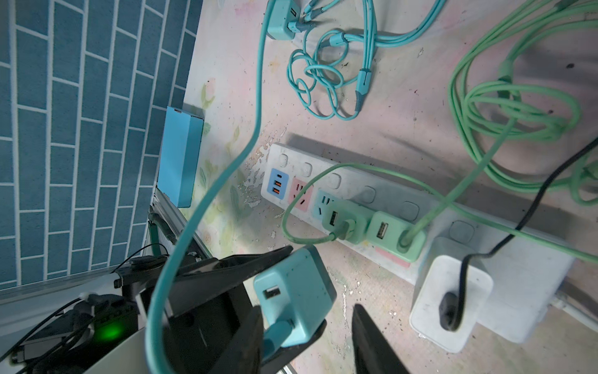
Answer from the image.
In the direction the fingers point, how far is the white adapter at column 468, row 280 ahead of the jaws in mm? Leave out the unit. 30
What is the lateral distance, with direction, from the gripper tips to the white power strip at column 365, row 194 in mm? right: 67
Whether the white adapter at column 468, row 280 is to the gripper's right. Yes.
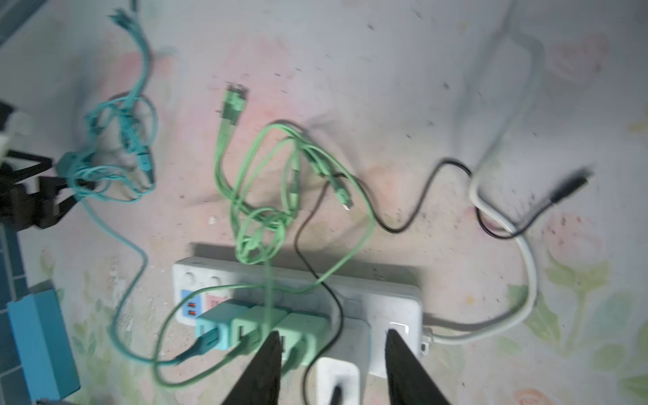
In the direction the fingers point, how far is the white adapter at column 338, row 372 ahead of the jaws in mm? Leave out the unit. 37
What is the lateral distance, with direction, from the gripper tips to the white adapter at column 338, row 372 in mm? right: 8
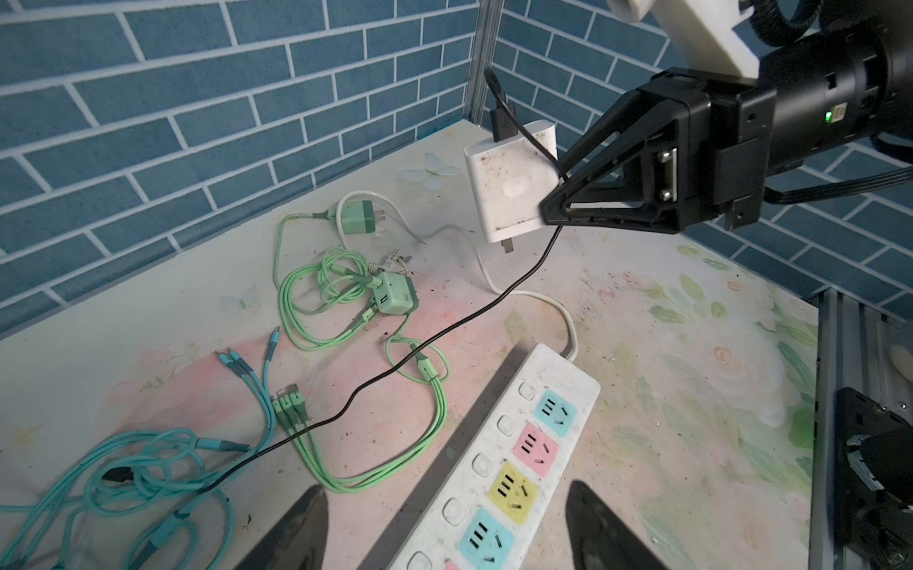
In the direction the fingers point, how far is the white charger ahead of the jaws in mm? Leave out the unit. 151
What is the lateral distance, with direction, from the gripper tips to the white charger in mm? right: 44
